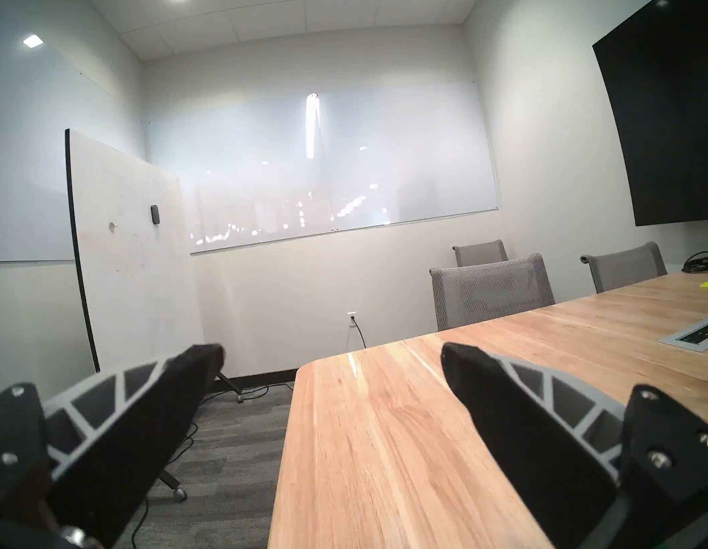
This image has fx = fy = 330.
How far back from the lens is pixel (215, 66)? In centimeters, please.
257 cm.
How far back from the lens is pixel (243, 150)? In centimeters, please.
263 cm.
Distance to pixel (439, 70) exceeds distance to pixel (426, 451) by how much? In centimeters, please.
234 cm.
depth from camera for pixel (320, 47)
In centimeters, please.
266 cm.
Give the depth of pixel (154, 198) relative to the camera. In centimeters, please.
199 cm.
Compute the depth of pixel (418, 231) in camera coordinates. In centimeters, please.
279 cm.
